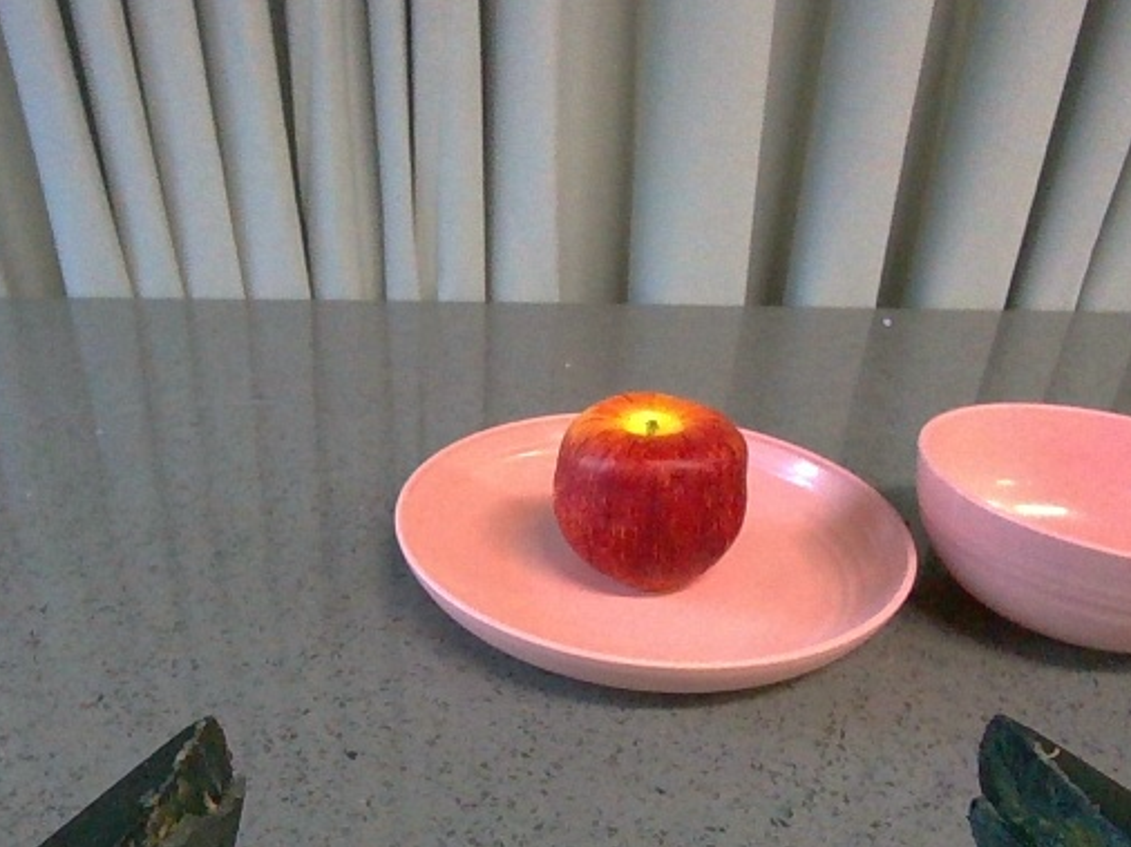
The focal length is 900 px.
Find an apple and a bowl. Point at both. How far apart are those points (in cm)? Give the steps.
Apple: pixel (651, 468), depth ≈ 30.3 cm
Bowl: pixel (1013, 517), depth ≈ 27.8 cm
Gap across the image ≈ 11.1 cm
Depth gap = 30.3 − 27.8 = 2.5 cm
Total distance = √(gap across the image² + depth gap²) = √(11.1² + 2.5²) = 11.4 cm
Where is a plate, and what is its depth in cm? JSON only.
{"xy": [819, 568], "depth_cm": 34.8}
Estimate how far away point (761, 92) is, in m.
0.645
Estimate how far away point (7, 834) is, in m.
0.235
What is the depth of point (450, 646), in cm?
30.9
